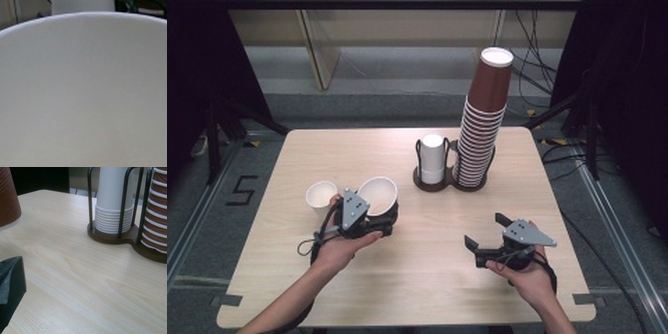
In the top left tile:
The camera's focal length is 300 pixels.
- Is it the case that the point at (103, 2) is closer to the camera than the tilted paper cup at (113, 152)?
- no
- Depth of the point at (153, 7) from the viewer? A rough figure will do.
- ~30 cm
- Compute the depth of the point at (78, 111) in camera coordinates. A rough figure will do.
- ~11 cm
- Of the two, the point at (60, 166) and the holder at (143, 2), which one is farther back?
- the holder at (143, 2)
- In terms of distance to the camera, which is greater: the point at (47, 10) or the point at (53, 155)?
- the point at (47, 10)
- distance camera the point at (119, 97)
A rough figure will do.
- ~11 cm
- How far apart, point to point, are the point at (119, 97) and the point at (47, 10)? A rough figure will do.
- ~171 cm
